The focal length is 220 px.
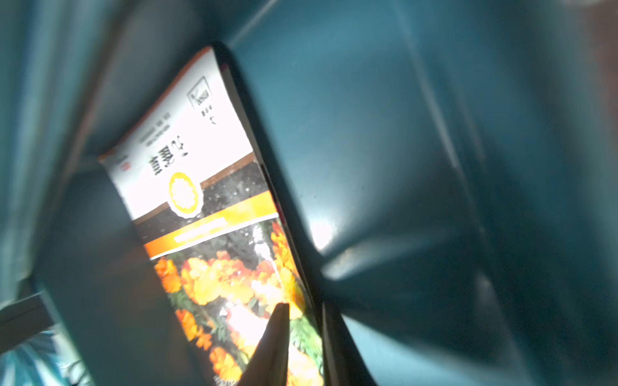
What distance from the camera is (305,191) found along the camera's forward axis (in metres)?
0.088

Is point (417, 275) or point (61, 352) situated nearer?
point (417, 275)

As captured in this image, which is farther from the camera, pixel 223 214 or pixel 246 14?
pixel 223 214

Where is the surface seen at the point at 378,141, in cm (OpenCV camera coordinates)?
(2.5, -1.5, 7.2)

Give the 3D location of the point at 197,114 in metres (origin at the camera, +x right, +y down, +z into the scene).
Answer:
(-0.045, -0.030, 0.091)

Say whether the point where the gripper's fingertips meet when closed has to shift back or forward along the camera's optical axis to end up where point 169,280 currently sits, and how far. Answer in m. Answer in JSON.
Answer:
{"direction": "forward", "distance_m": 0.028}

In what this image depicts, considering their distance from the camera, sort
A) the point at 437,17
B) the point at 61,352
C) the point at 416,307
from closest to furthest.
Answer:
the point at 437,17
the point at 416,307
the point at 61,352

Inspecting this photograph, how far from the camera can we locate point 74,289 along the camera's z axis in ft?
0.328

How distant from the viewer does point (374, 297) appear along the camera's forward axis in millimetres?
87

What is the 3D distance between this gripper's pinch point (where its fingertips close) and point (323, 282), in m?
0.015

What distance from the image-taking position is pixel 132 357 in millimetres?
108

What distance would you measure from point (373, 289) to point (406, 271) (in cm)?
1.5

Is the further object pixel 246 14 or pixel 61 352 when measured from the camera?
pixel 61 352

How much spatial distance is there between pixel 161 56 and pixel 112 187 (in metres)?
0.085

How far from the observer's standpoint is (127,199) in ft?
0.399

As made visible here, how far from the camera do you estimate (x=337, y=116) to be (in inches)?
2.98

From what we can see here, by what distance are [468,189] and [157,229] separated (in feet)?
0.463

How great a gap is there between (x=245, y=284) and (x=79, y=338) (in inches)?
2.92

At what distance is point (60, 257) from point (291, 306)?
4.24 inches

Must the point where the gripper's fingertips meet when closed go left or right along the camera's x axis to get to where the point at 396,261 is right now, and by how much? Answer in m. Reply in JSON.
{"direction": "right", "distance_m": 0.034}

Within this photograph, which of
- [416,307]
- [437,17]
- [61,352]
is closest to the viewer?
[437,17]

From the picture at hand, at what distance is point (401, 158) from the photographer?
0.071 metres

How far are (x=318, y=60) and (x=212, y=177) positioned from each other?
6.2 cm

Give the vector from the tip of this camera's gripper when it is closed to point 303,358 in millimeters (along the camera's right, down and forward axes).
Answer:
(-1, 21, 4)

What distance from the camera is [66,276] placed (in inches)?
3.90

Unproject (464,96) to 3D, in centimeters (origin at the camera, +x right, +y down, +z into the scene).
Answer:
(4.7, -2.5, 6.3)

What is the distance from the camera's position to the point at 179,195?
106 mm
